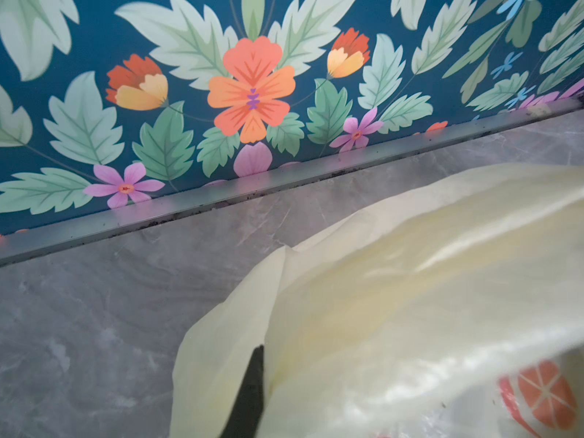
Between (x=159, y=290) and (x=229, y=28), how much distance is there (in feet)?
0.604

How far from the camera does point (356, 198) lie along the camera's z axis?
0.846 feet

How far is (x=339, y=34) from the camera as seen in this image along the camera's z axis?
0.603ft

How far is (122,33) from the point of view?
0.132 m

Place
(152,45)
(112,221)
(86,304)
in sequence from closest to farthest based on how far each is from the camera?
1. (152,45)
2. (86,304)
3. (112,221)

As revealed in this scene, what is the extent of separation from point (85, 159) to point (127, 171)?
1.19 inches

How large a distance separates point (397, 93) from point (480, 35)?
0.257ft

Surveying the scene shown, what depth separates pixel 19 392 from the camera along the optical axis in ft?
0.492

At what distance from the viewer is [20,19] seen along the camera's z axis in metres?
0.111

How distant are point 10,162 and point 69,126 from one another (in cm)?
5.2

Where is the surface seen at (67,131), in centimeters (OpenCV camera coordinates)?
(-15.7, -5.7, 16.0)

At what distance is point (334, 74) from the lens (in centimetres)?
21.0

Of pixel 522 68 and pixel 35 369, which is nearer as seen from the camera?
pixel 35 369

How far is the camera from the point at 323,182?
0.858 ft

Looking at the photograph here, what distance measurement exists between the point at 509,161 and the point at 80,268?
45.9 cm

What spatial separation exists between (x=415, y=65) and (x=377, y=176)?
0.100 metres

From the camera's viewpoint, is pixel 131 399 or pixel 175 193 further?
pixel 175 193

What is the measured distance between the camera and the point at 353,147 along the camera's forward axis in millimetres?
306

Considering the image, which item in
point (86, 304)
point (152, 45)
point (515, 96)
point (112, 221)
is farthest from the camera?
point (515, 96)

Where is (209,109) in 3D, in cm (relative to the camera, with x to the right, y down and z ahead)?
(-6.6, -8.1, 19.0)

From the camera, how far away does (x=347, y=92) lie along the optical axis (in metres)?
0.231

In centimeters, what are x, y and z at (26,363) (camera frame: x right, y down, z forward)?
(-18.7, 9.5, 15.7)

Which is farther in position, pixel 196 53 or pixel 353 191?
pixel 353 191
